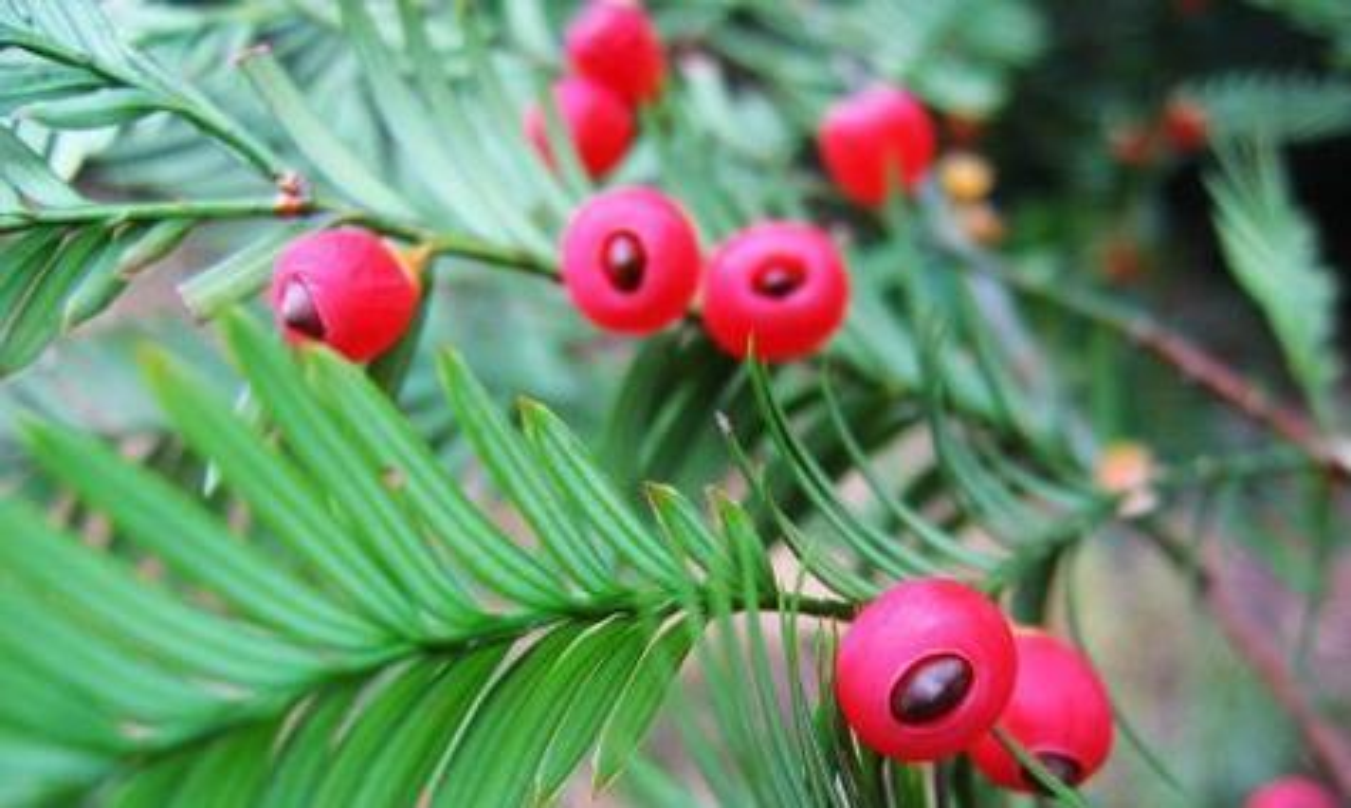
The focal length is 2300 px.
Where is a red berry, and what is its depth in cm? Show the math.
Pixel: (925, 670)
Edges: (863, 741), (988, 598)
Apparent span = sqrt((988 - 863)^2 + (741 - 598)^2) = 190 px
Real span ≈ 1.1 cm
Distance = focal length * real span / apparent span = 2300 * 1.1 / 190 = 13.3 cm
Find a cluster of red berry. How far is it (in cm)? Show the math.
Pixel: (738, 280)
Edges: (564, 246), (846, 305)
Apparent span = sqrt((846 - 564)^2 + (305 - 246)^2) = 288 px
Real span ≈ 2.0 cm
Distance = focal length * real span / apparent span = 2300 * 2.0 / 288 = 16.0 cm
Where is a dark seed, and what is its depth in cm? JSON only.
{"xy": [931, 689], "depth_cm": 13.2}
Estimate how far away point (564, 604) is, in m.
0.131
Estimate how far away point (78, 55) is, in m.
0.147
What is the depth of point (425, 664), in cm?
12.7
